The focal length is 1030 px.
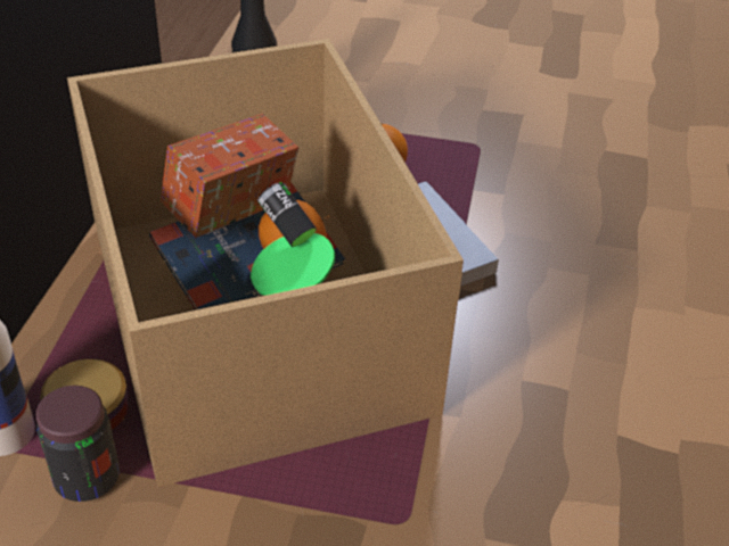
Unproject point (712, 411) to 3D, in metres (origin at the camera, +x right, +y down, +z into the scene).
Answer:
(0.369, 0.147, 1.091)

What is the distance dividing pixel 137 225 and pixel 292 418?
403mm

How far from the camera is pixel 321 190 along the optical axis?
133.6 cm

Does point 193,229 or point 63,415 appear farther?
point 193,229

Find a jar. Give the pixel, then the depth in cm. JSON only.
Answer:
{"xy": [78, 443], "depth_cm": 92.1}

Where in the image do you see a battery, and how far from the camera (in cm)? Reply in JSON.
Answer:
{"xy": [287, 214], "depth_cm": 105.1}

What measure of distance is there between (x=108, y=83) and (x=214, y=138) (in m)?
0.163

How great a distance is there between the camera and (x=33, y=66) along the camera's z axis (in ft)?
5.802

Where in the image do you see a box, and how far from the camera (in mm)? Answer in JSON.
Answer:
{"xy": [226, 173], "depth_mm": 1023}

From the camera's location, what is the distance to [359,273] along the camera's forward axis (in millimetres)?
1223

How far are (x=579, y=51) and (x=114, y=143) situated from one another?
2.580 feet

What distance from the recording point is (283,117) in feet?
4.066

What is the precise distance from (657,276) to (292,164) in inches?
18.56

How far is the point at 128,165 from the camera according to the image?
3.972 feet

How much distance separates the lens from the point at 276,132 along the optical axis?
1.088 m

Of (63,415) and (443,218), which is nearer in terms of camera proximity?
(63,415)

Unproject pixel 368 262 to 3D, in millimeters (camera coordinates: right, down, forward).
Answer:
(5, -13, 1199)

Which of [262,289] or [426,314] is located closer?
[426,314]

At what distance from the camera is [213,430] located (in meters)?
0.967

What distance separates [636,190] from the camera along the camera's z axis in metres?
1.363
